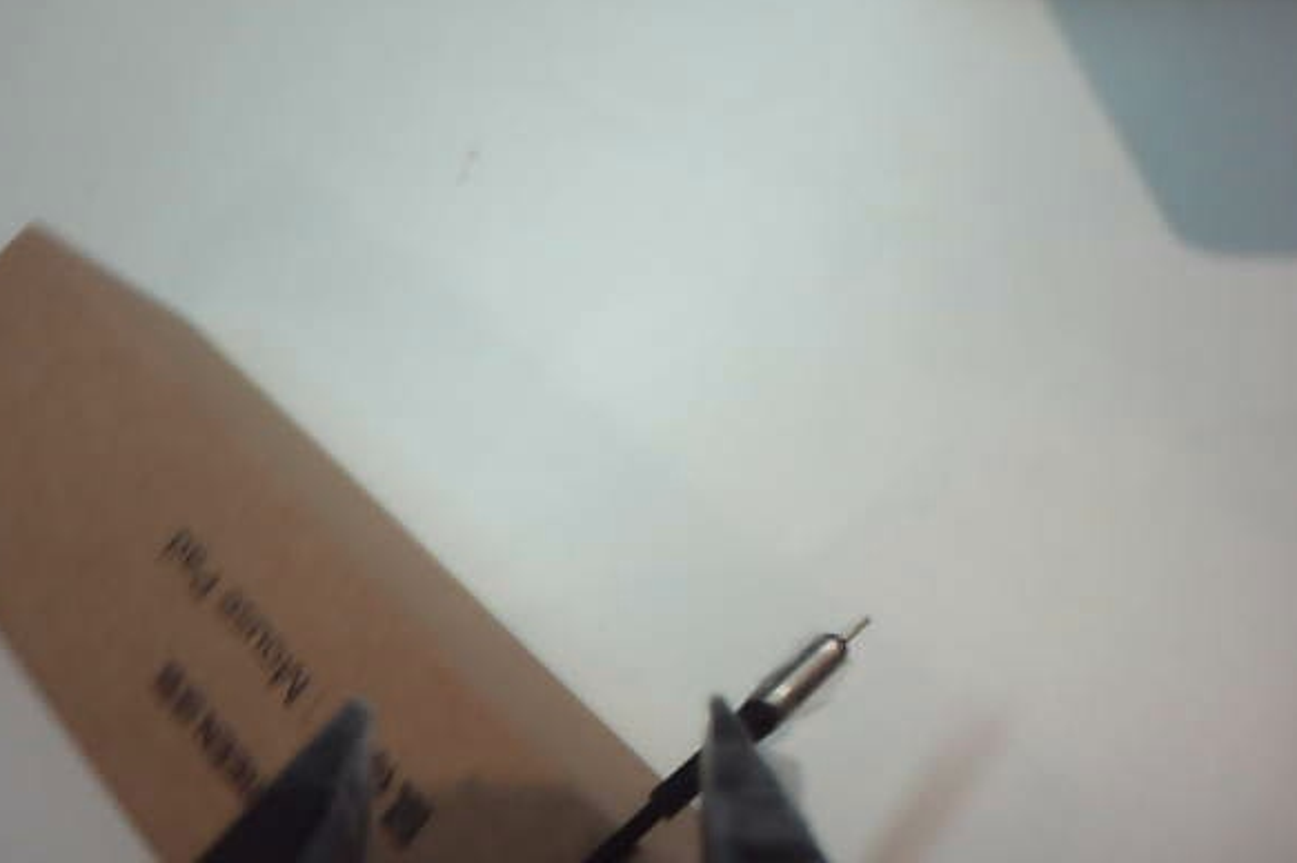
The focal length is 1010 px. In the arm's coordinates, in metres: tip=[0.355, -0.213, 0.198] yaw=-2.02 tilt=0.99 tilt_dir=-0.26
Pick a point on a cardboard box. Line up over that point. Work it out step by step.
Cardboard box: at (194, 577)
Spot straight below the gripper: (783, 799)
Offset right in the image ≈ -0.117 m
Offset up in the image ≈ 0.039 m
Image right, in the arm's axes = (cos(yaw), sin(yaw)) = (cos(-2.02), sin(-2.02)) = (-0.434, -0.901)
Image up, in the arm's axes = (-sin(yaw), cos(yaw)) = (0.901, -0.434)
Move = offset right × image right + offset up × image up = -0.117 × (-0.434, -0.901) + 0.039 × (0.901, -0.434) = (0.086, 0.088) m
Goal = tip + move = (0.355, -0.213) + (0.086, 0.088) = (0.441, -0.125) m
Length of the move = √(0.086² + 0.088²) = 0.123 m
Already lined up (within 0.02 m)? 0.123 ≥ 0.02, so no
